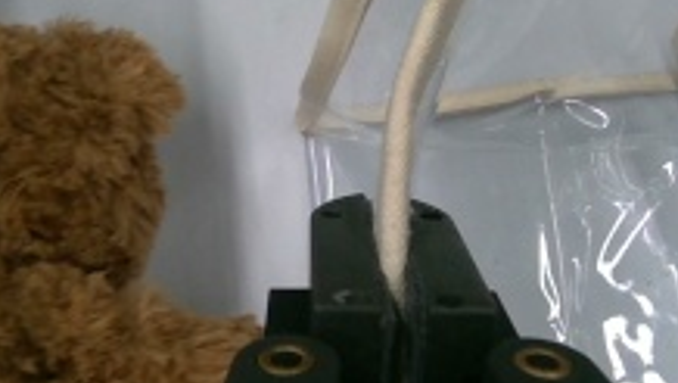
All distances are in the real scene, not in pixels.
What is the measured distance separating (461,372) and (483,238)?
0.218m

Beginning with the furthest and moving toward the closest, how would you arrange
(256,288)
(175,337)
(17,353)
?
(256,288)
(175,337)
(17,353)

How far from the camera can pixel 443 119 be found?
30.7cm

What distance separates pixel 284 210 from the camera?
294 millimetres

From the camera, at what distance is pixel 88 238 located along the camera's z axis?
0.653 feet

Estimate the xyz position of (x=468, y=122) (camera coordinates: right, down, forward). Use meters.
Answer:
(0.057, -0.031, 0.307)

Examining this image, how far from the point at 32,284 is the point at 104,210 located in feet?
0.116

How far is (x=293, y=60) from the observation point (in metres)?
0.318

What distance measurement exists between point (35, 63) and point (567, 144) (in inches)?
8.62

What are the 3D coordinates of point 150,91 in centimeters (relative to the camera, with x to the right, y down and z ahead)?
(-6.6, -3.5, 23.3)

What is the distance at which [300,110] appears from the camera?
295 mm

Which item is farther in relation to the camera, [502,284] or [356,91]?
[356,91]

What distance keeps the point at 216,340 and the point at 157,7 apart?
19.6 cm

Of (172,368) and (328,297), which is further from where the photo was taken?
(172,368)

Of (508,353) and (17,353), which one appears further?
(17,353)

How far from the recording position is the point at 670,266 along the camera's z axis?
0.286 metres

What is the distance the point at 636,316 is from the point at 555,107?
0.096 metres

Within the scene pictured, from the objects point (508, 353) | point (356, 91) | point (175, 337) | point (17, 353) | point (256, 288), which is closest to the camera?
point (508, 353)

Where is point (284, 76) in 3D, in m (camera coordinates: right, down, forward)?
(-0.026, -0.054, 0.315)

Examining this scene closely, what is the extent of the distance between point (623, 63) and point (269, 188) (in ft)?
0.567

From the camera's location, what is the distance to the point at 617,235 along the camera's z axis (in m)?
0.290

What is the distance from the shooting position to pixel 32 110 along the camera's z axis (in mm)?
196

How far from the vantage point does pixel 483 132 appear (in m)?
0.306
